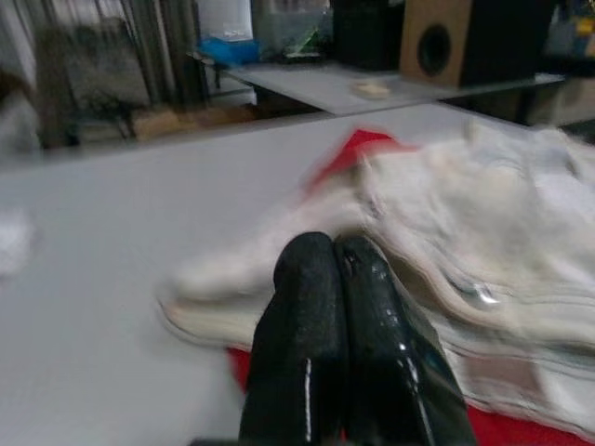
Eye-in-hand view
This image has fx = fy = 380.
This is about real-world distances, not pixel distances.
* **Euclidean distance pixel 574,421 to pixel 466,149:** 20.8 centimeters
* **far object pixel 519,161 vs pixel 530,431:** pixel 519,161
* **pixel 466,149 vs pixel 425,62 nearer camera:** pixel 466,149
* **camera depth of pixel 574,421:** 17.2 centimeters
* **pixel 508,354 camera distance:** 20.2 centimeters
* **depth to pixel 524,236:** 24.8 centimeters
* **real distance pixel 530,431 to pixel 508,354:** 3.9 centimeters
